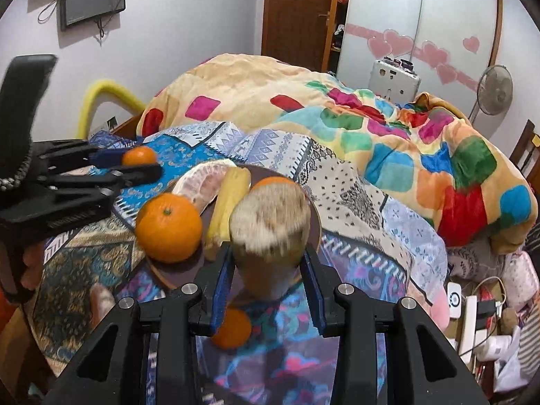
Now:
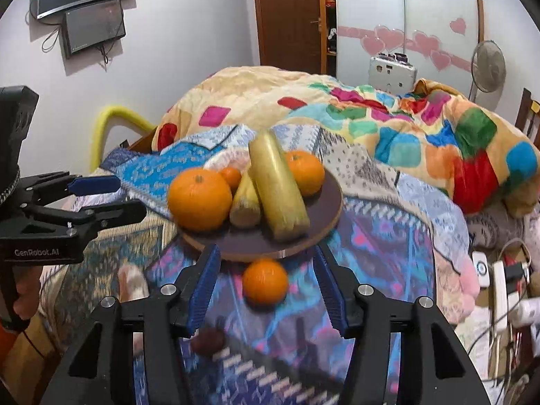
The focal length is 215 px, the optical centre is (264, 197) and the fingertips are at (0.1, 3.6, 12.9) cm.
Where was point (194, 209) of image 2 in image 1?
[160, 242]
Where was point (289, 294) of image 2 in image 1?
[252, 337]
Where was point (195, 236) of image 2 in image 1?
[160, 268]
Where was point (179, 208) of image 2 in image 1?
[145, 239]
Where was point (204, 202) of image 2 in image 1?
[171, 235]
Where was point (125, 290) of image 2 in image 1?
[96, 311]
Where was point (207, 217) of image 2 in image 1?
[173, 250]
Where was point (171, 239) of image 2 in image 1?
[140, 261]
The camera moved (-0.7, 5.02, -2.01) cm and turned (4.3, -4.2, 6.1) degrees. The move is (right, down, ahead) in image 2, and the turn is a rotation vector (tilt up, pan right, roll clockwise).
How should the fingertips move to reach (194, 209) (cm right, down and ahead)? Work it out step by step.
Same point in image 1: (160, 242)
Lens distortion: too large to triangulate
Depth ≈ 18.5 cm
Right of the camera ≈ -6.3 cm
Down from the camera ≈ 1.1 cm
From the fingertips = (right, down, depth) - fingertips = (-6.3, 1.1, 18.5) - (0.1, 3.6, 12.9) = (-6.4, -2.5, 5.6) cm
Would the fingertips close on that exact spot? no
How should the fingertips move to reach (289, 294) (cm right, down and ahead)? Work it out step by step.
Same point in image 1: (252, 337)
Lens distortion: too large to triangulate
Depth ≈ 17.0 cm
Right of the camera ≈ 2.1 cm
Down from the camera ≈ 8.3 cm
From the fingertips = (right, down, depth) - fingertips = (2.1, 8.3, 17.0) - (0.1, 3.6, 12.9) = (2.0, 4.7, 4.1) cm
Would the fingertips close on that exact spot? no
